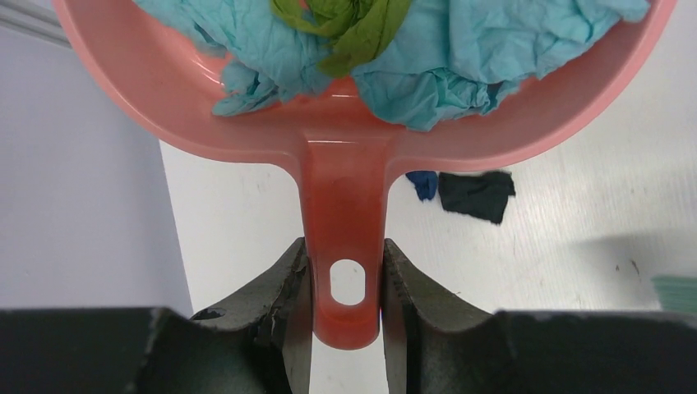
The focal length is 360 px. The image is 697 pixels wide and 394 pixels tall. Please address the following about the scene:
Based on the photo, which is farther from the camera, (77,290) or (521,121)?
(77,290)

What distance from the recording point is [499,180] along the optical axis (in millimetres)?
420

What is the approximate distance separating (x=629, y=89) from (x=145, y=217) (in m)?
0.716

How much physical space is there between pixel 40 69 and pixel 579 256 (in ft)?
2.528

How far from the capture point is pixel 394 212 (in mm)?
471

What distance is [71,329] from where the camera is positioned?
1.28 inches

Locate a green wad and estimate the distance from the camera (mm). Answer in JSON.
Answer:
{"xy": [349, 25], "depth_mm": 89}

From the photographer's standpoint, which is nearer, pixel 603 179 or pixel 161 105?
pixel 161 105

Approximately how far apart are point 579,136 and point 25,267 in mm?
715

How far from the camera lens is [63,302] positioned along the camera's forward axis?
19.25 inches

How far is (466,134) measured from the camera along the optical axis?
10.3 centimetres

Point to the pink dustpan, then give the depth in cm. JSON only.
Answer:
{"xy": [345, 164], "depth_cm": 10.3}

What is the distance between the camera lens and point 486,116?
0.104 meters

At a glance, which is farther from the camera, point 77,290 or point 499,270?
point 77,290

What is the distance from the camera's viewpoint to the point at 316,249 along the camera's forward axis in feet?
0.372

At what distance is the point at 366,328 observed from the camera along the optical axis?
12.1 cm

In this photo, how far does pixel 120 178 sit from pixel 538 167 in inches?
25.01

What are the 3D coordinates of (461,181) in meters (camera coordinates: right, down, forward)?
(0.125, -0.031, 0.430)

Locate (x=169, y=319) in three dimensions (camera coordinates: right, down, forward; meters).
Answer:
(-0.018, 0.011, 0.034)
